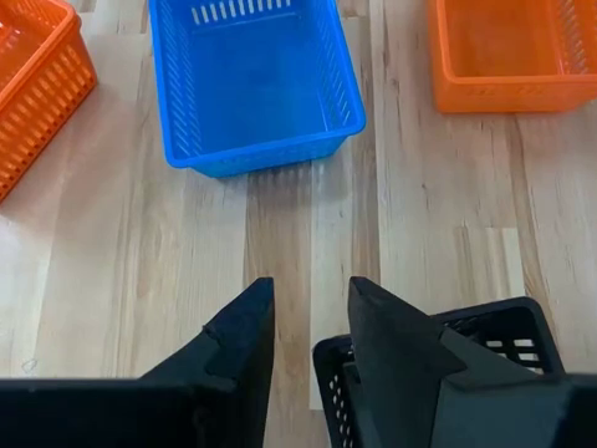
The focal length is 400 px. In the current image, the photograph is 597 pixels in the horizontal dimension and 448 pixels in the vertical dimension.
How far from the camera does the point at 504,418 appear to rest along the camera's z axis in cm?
4.7

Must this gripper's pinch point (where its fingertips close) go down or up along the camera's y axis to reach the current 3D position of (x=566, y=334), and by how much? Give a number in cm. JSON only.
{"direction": "down", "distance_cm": 4.7}

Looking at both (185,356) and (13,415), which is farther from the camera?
(185,356)

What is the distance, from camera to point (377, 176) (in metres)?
0.28

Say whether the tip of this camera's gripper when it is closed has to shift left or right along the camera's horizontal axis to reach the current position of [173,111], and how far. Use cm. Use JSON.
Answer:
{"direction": "left", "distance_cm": 8.0}

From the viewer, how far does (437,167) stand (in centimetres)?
28.1

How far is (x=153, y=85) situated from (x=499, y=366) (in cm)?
31.1

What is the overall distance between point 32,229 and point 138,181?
0.08 metres

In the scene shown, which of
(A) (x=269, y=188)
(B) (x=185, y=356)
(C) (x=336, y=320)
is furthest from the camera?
(A) (x=269, y=188)

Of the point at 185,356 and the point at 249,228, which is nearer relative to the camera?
the point at 185,356

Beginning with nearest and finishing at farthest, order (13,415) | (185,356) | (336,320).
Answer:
1. (13,415)
2. (185,356)
3. (336,320)

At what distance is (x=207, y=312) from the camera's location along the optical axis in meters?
0.26

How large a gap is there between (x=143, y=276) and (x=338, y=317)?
132mm

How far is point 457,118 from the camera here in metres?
0.29

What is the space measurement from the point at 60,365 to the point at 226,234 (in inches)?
5.40

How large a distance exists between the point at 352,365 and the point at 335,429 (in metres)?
0.05

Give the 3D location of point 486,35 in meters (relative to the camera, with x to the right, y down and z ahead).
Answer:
(0.141, -0.142, 0.308)

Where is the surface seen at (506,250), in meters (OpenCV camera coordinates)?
(0.133, 0.017, 0.264)

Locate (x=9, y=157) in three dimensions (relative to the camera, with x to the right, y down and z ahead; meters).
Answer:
(-0.198, -0.046, 0.264)

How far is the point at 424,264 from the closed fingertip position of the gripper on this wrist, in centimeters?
17.1

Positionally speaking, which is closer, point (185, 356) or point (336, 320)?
point (185, 356)

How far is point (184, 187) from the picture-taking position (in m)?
0.28

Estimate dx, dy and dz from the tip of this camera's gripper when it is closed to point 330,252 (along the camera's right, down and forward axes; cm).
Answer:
(1.6, -0.2, 15.7)

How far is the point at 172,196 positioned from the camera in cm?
28.2

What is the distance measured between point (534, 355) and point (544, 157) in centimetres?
13.8

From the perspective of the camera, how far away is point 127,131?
0.974 feet

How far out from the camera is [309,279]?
26.2 cm
